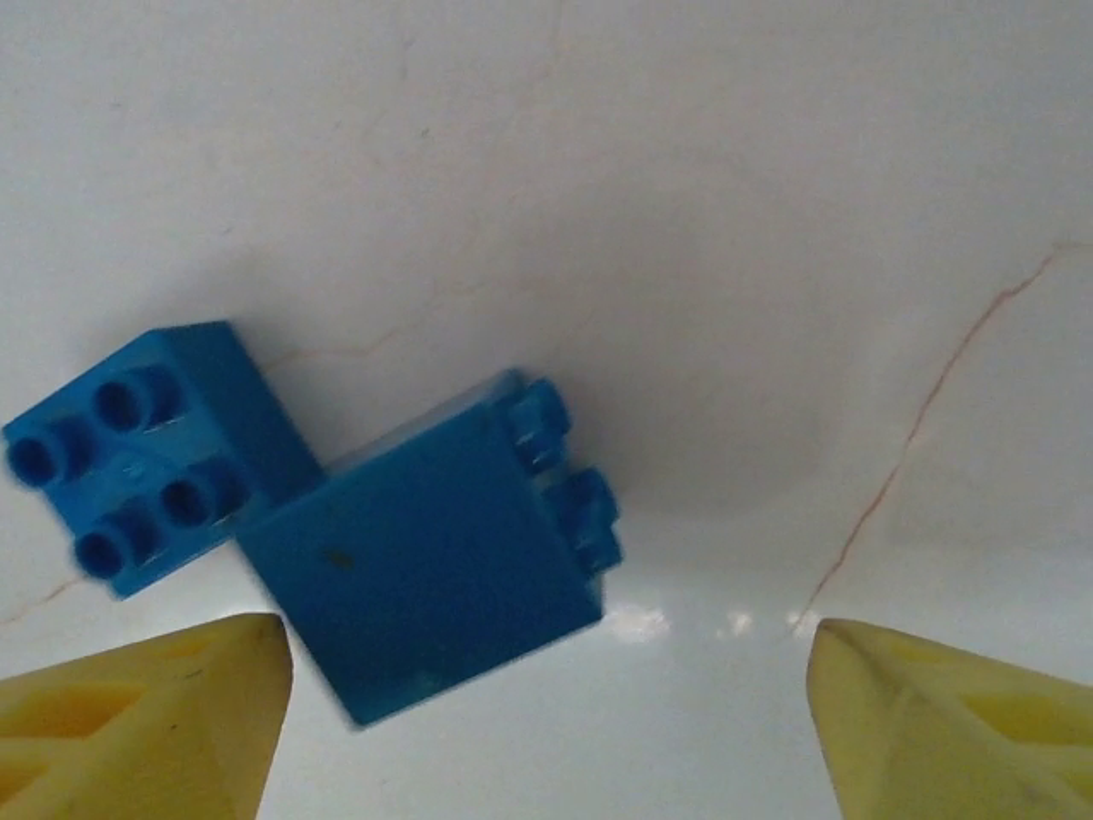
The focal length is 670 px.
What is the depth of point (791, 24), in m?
0.10
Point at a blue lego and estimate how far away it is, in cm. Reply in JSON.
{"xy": [168, 448], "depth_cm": 9.6}
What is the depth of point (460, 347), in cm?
10.9
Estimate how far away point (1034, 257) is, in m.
0.10
